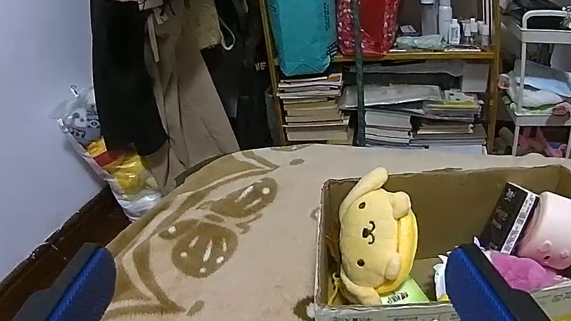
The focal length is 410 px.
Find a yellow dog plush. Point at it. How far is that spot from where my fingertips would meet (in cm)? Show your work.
Where the fingertips would meet: pixel (279, 237), depth ≈ 13.1 cm
Yellow dog plush: pixel (379, 226), depth ≈ 30.7 cm
Ahead = object depth − fingertip depth = 30.7 − 13.1 = 17.6 cm
Right of the fingertips ≈ 7.8 cm
Down from the fingertips ≈ 4.0 cm
Straight-line distance = √(ahead² + right² + down²) = √(17.6² + 7.8² + 4.0²) = 19.7 cm
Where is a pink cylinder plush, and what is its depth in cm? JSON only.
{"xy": [557, 232], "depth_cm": 26.4}
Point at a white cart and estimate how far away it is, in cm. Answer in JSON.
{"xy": [524, 34], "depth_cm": 84.6}
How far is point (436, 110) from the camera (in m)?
1.17
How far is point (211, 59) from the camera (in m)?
1.23
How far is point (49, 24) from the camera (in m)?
1.07
